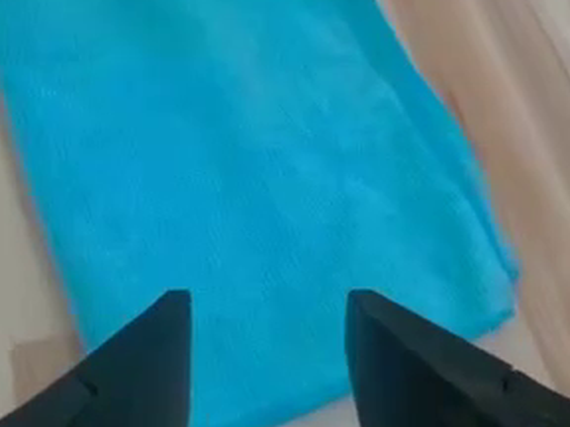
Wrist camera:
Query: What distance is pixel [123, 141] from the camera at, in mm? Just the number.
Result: 213
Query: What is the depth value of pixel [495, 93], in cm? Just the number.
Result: 28.9
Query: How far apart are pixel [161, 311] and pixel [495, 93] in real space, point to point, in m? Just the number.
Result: 0.233
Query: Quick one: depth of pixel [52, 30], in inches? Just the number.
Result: 8.8
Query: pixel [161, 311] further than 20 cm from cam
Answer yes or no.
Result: no
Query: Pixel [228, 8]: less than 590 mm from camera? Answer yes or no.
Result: yes
